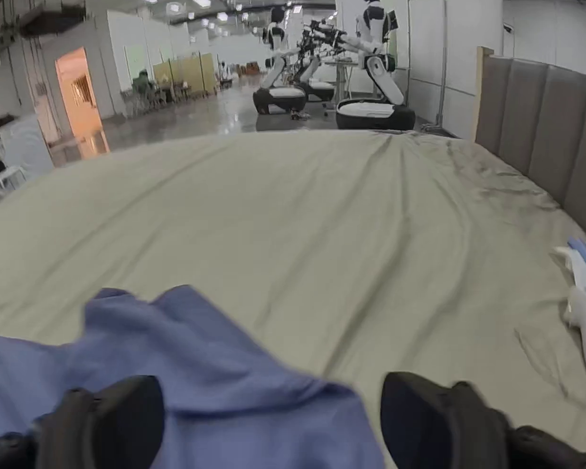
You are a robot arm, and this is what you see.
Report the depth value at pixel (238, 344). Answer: ~21.5 cm
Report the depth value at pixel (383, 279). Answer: ~29.3 cm
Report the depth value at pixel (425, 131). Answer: ~289.6 cm
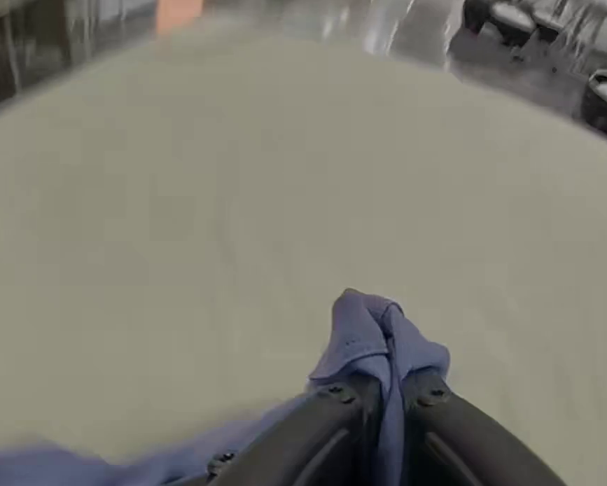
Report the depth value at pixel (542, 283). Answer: ~40.6 cm
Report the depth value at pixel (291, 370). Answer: ~31.3 cm
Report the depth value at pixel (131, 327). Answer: ~31.9 cm
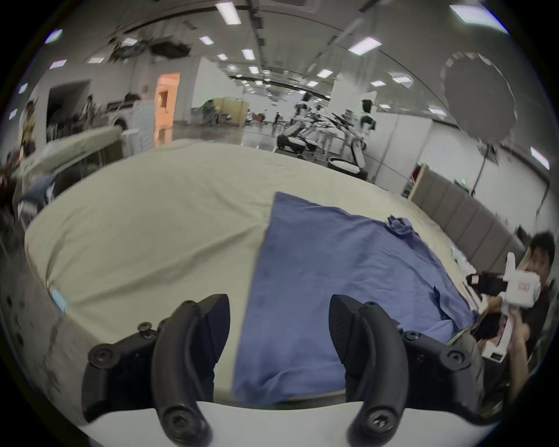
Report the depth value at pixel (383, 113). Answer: ~295.8 cm
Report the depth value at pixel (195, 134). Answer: ~418.8 cm
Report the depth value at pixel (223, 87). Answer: ~567.8 cm
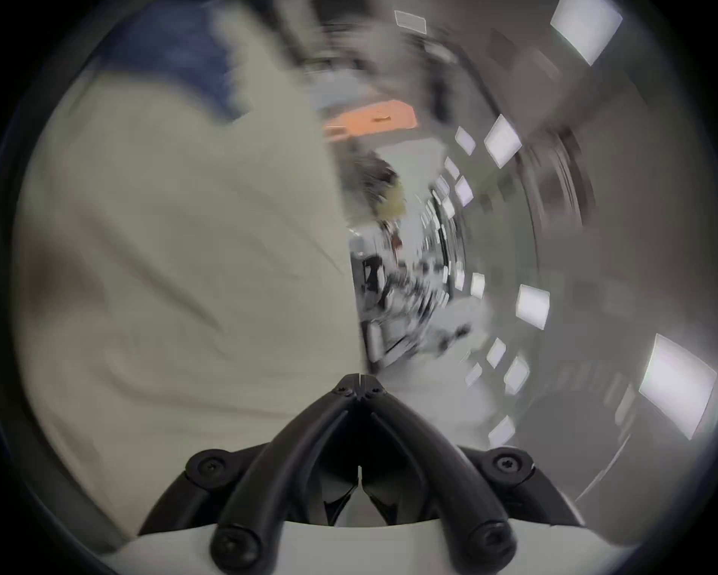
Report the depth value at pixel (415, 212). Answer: ~774.5 cm
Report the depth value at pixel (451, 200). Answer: ~742.6 cm
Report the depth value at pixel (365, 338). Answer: ~262.6 cm
